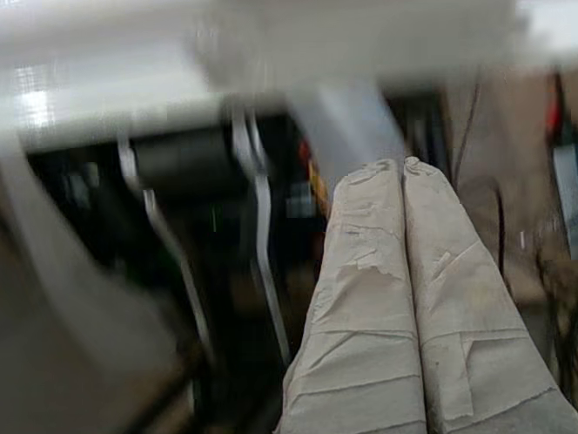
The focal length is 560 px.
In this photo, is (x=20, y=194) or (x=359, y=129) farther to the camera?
(x=20, y=194)

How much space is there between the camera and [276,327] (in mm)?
726

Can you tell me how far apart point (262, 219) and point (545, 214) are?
0.453m

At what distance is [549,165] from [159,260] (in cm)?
56.3

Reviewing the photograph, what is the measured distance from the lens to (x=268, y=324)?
0.735m

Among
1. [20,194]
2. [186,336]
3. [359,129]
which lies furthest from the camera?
[186,336]

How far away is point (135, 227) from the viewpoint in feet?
2.394

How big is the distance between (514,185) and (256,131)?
425 mm

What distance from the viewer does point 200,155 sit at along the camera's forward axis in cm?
65.2

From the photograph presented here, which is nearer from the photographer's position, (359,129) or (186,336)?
(359,129)

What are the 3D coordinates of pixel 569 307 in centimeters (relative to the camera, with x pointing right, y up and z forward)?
(47.3, -15.3, 90.2)

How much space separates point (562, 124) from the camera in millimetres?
749

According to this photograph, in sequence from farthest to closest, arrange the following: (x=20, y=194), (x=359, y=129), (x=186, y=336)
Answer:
(x=186, y=336) → (x=20, y=194) → (x=359, y=129)

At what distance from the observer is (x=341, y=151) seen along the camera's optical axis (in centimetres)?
55.9

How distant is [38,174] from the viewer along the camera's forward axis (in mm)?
659

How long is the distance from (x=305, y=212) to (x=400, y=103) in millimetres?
211

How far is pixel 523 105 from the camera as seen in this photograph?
748 millimetres

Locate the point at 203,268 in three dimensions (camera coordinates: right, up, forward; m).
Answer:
(-0.106, -0.066, 0.728)

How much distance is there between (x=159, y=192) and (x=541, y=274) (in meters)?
0.615

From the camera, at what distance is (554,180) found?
2.617 ft

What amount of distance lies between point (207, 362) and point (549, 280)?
558 millimetres

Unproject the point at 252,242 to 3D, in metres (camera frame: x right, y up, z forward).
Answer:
(-0.043, -0.032, 0.698)
